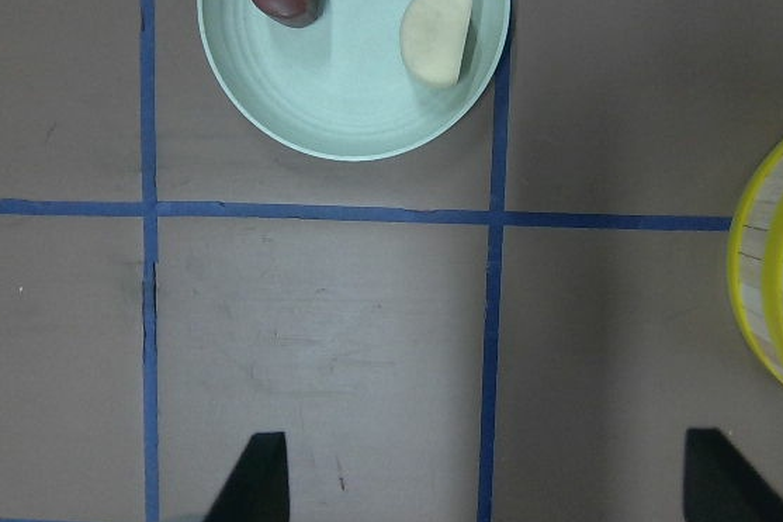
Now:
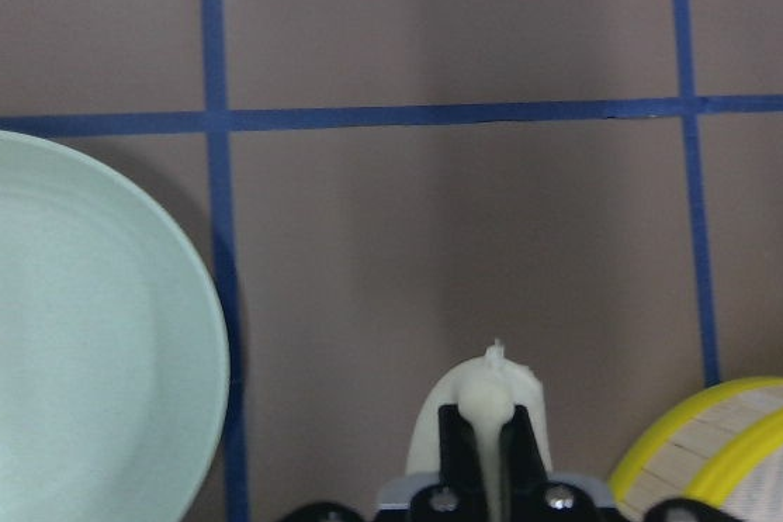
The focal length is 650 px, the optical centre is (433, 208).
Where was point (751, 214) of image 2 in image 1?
out of view
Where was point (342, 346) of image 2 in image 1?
[579, 21]
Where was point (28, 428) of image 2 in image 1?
[382, 44]
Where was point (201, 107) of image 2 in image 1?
out of view
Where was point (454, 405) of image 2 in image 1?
on the gripper
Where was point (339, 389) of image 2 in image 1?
[574, 50]
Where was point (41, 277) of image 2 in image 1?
out of view
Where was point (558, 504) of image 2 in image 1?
on the gripper
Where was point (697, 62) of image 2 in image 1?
out of view
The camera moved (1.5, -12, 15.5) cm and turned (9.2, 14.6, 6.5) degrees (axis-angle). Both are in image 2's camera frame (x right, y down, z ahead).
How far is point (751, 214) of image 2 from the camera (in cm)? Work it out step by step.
Same point in image 1: out of view, so can't triangulate
Estimated depth ≈ 35.5 cm
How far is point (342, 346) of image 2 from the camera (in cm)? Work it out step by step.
Same point in image 1: (579, 21)
Lens distortion: small
Corrected for the turn = (579, 21) rotated by (-9.2, -14.6, -6.5) degrees = (394, 128)
Disparity in y = 128 - 346 = -218 px
Pixels from centre = 128 - 208 = -80 px
Depth = (focal length * move down - pixels from centre * move ahead) / disparity = (650 * (-12) - (-80) * 15.5) / (-218) = (-7800 - (-1240)) / (-218) = -6560 / (-218) = 30.1 cm
